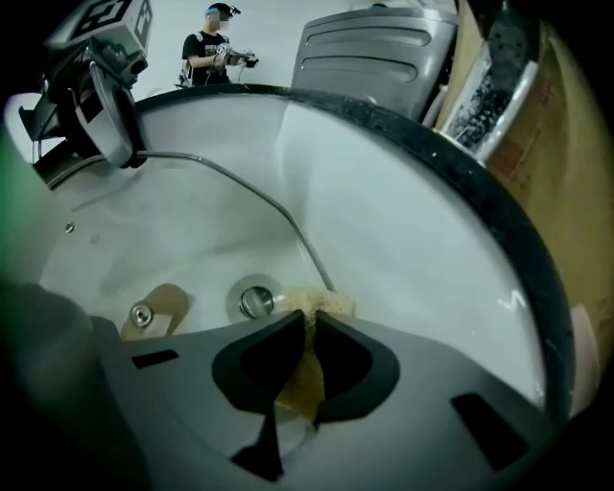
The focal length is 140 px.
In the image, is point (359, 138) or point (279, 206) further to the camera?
point (279, 206)

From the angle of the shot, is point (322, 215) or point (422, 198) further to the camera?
point (322, 215)

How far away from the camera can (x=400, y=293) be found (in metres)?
0.079

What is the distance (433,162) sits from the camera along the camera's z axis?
0.049 m

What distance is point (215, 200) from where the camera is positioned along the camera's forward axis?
6.16 inches

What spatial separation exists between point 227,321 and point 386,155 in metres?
0.180

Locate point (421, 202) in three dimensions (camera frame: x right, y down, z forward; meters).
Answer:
(0.058, -0.021, 0.063)

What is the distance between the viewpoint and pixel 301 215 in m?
0.166

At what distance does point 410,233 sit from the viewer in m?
0.071

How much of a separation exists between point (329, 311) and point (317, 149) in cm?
15.1

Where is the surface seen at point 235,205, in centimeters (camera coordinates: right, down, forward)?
(-9.1, -4.8, 16.6)

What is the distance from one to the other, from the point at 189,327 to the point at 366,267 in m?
0.156

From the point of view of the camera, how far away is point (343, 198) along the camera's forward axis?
4.34 inches

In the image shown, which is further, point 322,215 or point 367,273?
point 322,215

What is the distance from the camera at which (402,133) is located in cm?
5.7

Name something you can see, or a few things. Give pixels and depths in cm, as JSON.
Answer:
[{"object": "sponge", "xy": [320, 302], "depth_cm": 11.6}]

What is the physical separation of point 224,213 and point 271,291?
106 millimetres

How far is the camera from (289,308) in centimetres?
11.8
